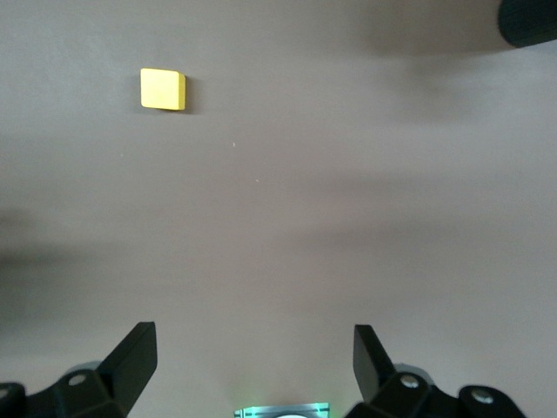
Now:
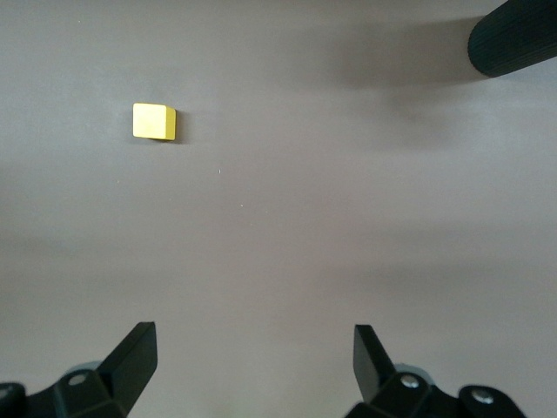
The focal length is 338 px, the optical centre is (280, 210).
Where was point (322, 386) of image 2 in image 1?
[332, 353]
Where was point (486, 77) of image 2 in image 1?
[512, 48]
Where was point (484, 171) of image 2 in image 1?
[500, 145]
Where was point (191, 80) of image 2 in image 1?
[202, 42]
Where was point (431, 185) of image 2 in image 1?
[448, 159]
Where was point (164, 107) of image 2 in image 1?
[176, 74]
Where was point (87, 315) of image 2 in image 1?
[94, 295]
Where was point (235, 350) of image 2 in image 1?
[249, 324]
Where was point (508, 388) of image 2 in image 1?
[501, 348]
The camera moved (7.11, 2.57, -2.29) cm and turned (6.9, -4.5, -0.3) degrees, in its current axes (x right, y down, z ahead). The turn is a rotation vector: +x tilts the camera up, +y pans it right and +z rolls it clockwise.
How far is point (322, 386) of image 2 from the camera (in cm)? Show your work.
In image 1: (332, 353)
Lens distortion: small
With the camera's turn undone = (332, 353) rotated by (-6.9, 4.5, 0.3) degrees = (363, 407)
Disparity in x = 363 - 322 = 41 px
Pixels from centre = 363 - 280 = 83 px
Depth = (focal length × move right - pixels from centre × move ahead) / disparity = (338 × 7.11 - 83 × (-2.29)) / 41 = (2403.18 - (-190.07)) / 41 = 2593.25 / 41 = 63.2 cm
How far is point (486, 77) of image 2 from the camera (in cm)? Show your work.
In image 1: (512, 48)
Lens distortion: small
With the camera's turn undone = (512, 48) rotated by (-6.9, 4.5, 0.3) degrees = (541, 89)
Disparity in x = 541 - 486 = 55 px
Pixels from centre = 541 - 280 = 261 px
Depth = (focal length × move right - pixels from centre × move ahead) / disparity = (338 × 7.11 - 261 × (-2.29)) / 55 = (2403.18 - (-597.69)) / 55 = 3000.87 / 55 = 54.6 cm
